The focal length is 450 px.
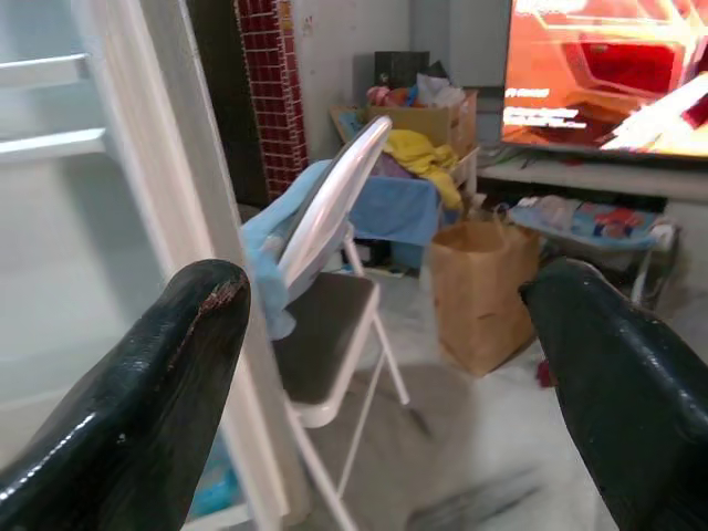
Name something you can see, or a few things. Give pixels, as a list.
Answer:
- screen [606,69]

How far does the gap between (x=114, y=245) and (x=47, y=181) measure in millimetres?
74

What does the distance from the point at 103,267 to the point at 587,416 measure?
17.20 inches

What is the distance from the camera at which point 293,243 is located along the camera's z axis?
0.513 metres

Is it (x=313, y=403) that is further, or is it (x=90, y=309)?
(x=313, y=403)

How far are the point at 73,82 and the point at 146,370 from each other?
307mm

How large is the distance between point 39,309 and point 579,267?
473 millimetres

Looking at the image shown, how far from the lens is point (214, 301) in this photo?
8.0cm

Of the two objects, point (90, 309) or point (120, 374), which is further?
point (90, 309)

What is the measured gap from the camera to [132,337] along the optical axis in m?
0.066

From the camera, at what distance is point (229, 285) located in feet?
0.286

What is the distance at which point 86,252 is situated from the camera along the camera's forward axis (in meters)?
0.406

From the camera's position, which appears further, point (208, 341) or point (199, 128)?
point (199, 128)

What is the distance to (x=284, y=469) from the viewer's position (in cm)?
57.6

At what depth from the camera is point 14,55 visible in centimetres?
32.2

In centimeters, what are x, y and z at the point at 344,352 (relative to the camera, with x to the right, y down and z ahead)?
(-1.3, 15.9, 78.7)

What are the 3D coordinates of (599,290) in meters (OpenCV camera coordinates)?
(0.046, 0.005, 0.082)

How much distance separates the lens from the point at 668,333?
2.73 inches
